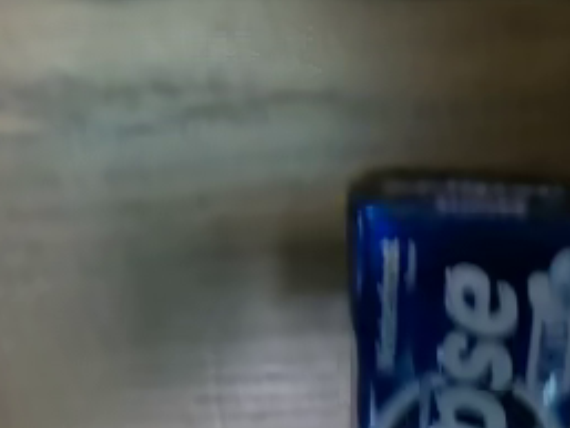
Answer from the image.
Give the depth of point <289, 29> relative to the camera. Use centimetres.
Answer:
Approx. 12.0 centimetres.
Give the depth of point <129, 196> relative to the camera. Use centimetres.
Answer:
Approx. 13.1 centimetres.
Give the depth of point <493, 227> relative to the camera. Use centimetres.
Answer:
Approx. 9.9 centimetres.
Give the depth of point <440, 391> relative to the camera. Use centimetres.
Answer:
Approx. 10.6 centimetres.
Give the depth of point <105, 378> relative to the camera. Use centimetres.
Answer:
Approx. 14.0 centimetres.
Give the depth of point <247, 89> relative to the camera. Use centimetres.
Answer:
Approx. 12.3 centimetres.
